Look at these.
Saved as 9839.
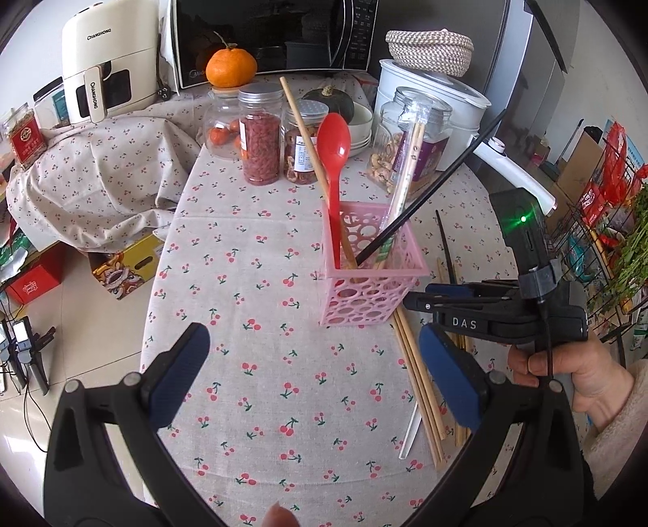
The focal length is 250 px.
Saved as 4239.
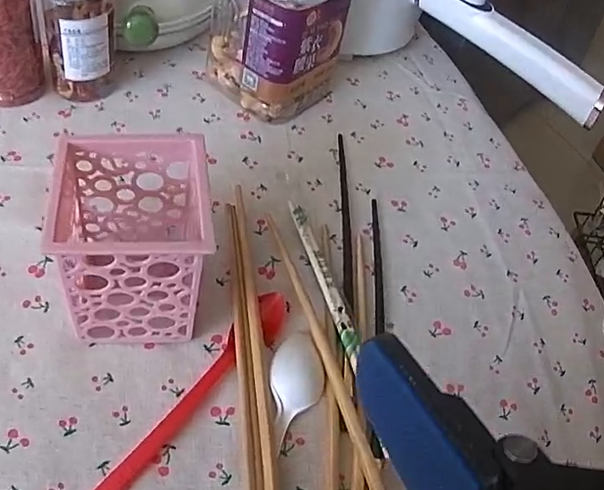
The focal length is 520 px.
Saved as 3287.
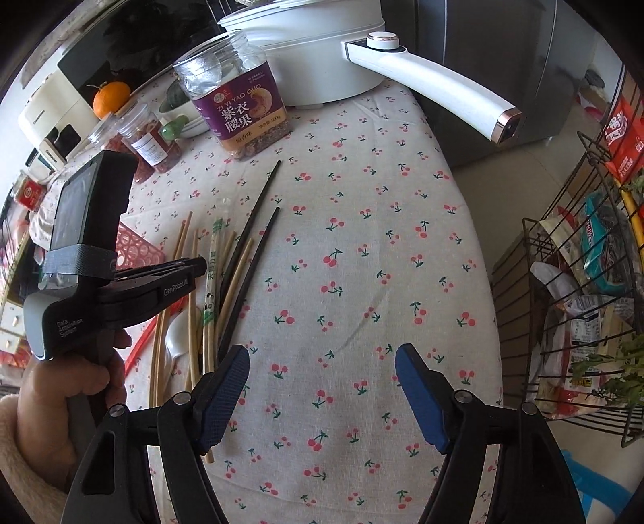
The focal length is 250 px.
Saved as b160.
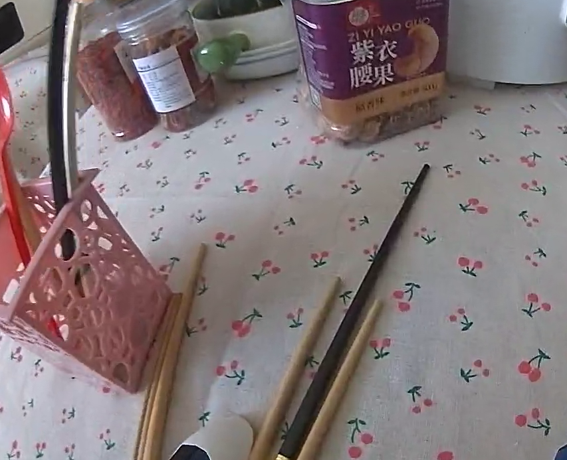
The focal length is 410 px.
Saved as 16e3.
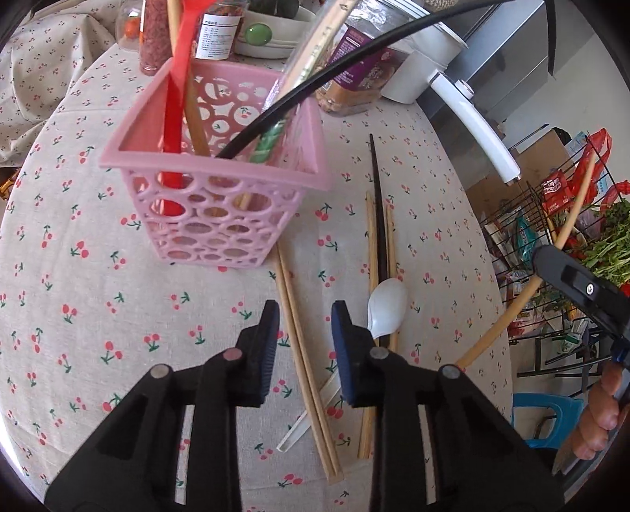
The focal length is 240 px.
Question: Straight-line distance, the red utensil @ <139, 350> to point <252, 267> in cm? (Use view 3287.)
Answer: About 17.4 cm.

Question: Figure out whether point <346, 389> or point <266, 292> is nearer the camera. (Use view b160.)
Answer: Point <346, 389>.

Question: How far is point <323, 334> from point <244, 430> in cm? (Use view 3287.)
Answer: About 10.9 cm.

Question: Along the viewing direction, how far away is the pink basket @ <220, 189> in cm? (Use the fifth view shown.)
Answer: About 7.9 cm.

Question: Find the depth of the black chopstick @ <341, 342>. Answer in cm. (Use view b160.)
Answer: About 18.9 cm.

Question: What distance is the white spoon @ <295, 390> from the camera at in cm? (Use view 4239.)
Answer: About 28.2 cm.

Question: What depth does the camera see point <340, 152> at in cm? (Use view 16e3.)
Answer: About 23.8 cm.

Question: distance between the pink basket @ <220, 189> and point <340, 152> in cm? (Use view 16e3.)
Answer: About 19.0 cm.

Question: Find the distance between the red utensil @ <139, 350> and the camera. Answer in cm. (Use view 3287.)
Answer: About 21.9 cm.

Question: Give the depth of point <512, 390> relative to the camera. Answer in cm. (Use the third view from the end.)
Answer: About 25.0 cm.

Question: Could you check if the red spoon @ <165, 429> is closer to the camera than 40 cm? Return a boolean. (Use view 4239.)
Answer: True

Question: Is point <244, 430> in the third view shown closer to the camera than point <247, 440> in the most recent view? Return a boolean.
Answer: False

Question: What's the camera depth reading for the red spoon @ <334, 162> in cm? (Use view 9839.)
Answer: About 18.1 cm.

